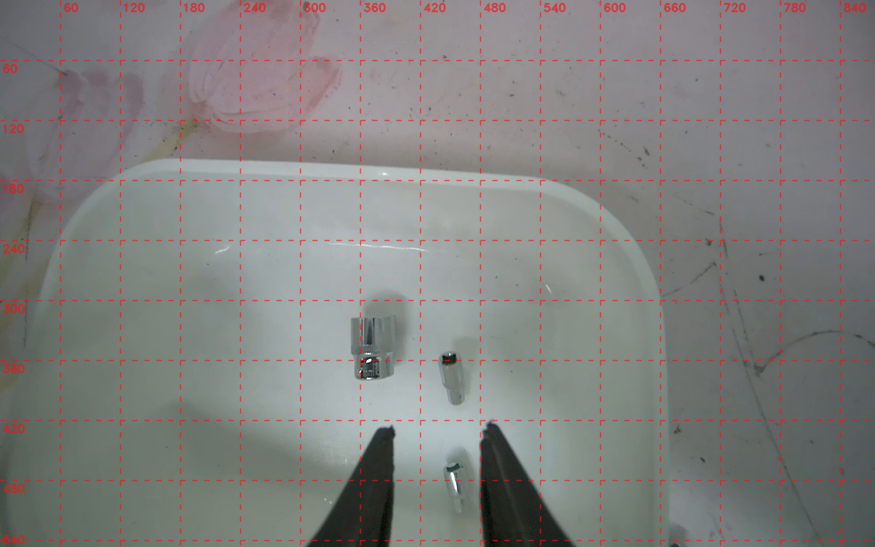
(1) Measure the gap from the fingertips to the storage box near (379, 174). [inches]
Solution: 3.6 inches
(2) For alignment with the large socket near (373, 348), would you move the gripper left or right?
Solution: left
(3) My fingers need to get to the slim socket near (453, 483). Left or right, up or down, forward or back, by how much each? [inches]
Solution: 0.4 inches right, 2.9 inches down, 1.2 inches forward
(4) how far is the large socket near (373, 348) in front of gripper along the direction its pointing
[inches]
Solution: 2.9 inches
